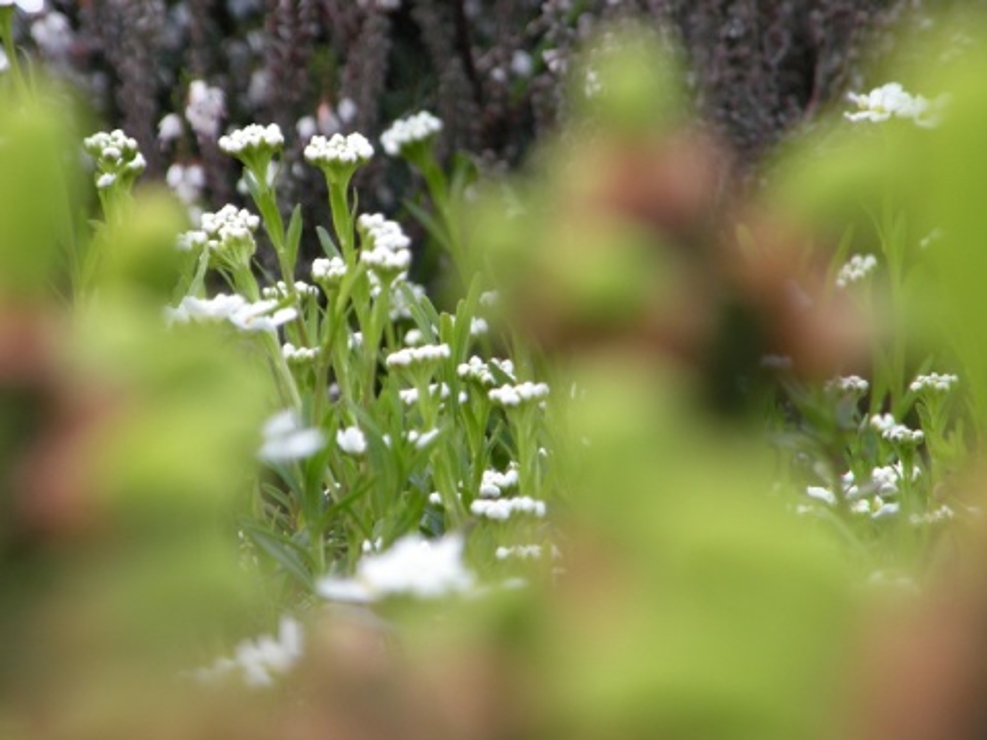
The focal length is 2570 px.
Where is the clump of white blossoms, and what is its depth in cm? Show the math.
Location: (406, 572)
Edge pixels: (317, 590), (461, 562)
Span in pixels = sqrt((461 - 317)^2 + (590 - 562)^2) = 147 px
Physical span ≈ 3.8 cm
Depth = focal length * physical span / span in pixels = 2570 * 3.8 / 147 = 66.4 cm
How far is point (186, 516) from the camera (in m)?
0.54
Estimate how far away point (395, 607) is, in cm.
64.5
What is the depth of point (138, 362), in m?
0.58
